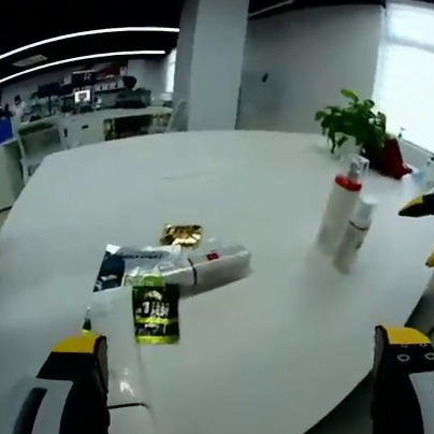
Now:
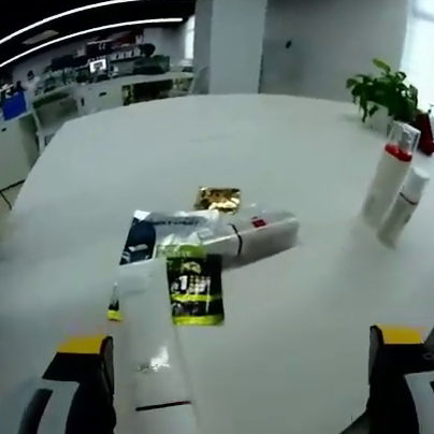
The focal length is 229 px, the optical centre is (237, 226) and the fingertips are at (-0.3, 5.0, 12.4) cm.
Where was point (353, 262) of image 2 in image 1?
[305, 288]
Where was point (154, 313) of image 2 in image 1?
[120, 332]
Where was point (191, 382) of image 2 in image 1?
[150, 390]
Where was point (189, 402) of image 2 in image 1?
[145, 405]
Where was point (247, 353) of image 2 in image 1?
[198, 368]
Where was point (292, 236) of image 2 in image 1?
[244, 268]
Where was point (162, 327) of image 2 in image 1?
[127, 344]
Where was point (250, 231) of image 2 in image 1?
[204, 264]
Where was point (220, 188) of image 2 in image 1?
[183, 225]
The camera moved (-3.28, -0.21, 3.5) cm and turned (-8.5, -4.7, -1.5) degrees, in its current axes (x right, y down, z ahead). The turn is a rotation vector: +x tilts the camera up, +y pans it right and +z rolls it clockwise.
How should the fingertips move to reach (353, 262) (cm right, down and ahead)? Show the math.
Match in image 1: (305, 288)
Lens distortion: too large to triangulate
Estimated depth: about 26.5 cm
Right of the camera: about 15.1 cm
Down from the camera: about 4.6 cm
From the fingertips = (right, down, depth) - fingertips = (15.1, 4.6, 26.5) - (-0.3, 5.0, 12.4) = (15.4, -0.4, 14.1) cm
Would closing now pinch that exact spot? no
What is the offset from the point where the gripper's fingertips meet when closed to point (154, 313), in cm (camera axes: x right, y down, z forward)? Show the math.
Match in image 1: (120, 332)
Lens distortion: too large to triangulate
Estimated depth: about 19.0 cm
Right of the camera: about -7.6 cm
Down from the camera: about 8.0 cm
From the fingertips = (right, down, depth) - fingertips = (-7.6, 8.0, 19.0) - (-0.3, 5.0, 12.4) = (-7.3, 3.0, 6.6) cm
Would closing now pinch that exact spot? no
